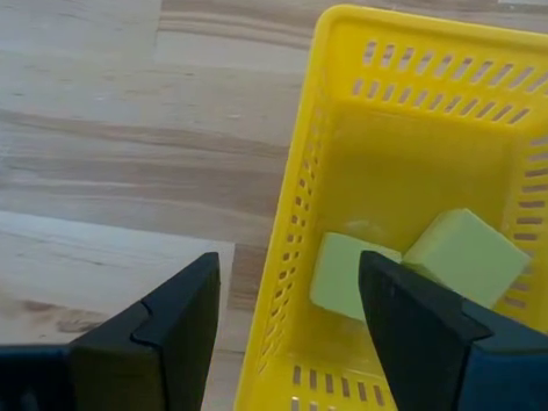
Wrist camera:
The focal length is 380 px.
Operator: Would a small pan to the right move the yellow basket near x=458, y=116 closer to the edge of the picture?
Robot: no
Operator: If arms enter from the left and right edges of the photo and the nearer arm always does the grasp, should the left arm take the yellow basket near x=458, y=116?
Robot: no
